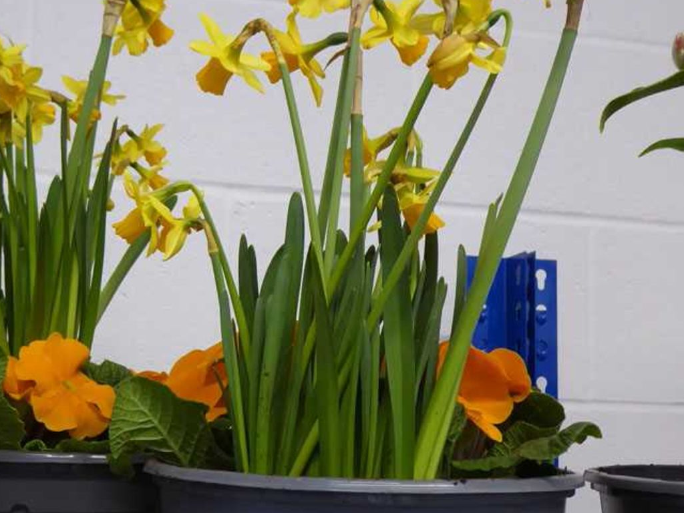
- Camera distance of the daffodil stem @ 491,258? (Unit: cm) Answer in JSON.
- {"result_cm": 67}
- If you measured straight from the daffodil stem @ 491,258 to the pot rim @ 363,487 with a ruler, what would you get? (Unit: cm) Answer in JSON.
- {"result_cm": 13}
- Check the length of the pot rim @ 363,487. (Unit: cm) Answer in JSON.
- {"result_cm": 20}
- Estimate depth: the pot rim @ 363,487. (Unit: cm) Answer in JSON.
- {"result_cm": 62}
